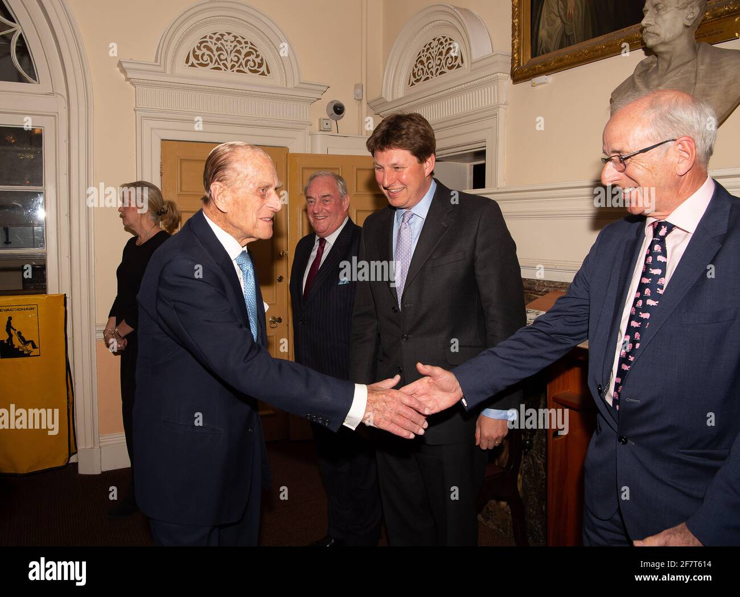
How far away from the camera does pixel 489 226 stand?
227cm

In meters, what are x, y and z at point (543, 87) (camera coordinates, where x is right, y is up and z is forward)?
(1.07, 1.31, 3.55)

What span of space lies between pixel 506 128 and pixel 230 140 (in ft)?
7.59

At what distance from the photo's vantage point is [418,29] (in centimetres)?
464

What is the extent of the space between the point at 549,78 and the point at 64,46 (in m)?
3.44

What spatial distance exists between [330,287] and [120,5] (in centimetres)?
300

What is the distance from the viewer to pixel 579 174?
10.9 ft

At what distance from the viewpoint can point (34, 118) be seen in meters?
4.32

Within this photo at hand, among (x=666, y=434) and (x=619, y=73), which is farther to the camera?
(x=619, y=73)

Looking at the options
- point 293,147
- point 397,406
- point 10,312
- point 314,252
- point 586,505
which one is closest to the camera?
point 586,505

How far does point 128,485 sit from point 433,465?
2.87m

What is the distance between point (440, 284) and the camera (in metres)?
2.25

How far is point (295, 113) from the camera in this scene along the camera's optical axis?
200 inches

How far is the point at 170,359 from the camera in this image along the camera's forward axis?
178 centimetres

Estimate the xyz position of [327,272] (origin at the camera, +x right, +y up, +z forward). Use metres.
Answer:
(-0.24, 0.14, 3.16)

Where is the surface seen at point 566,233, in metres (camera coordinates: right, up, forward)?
(1.11, 0.37, 3.23)

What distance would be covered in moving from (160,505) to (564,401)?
1.81 metres

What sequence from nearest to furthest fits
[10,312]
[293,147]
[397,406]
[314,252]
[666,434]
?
[666,434] < [397,406] < [314,252] < [10,312] < [293,147]

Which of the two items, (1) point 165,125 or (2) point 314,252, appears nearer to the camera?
(2) point 314,252

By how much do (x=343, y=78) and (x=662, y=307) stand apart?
4.51 m

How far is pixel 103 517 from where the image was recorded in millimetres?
3748

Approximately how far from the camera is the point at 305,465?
4.59 metres

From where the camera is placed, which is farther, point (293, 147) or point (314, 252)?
point (293, 147)
